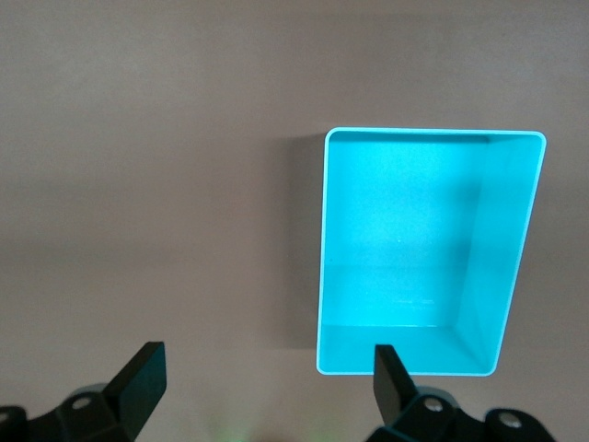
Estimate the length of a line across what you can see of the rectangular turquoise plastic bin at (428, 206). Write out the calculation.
True size ≈ 25.0 cm
Edge pixels: (322, 248), (520, 256)
Apparent size = √((520 - 322)² + (256 - 248)²) = 198 px
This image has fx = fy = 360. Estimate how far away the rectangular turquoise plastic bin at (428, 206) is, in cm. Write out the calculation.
Distance = focal length × true size / apparent size = 360 × 25.0 / 198 = 45.5 cm
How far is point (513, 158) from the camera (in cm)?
43.0
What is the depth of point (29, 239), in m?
0.522
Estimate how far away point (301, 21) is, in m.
0.437
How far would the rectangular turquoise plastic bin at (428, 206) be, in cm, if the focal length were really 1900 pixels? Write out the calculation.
Distance = focal length × true size / apparent size = 1900 × 25.0 / 198 = 239.9 cm
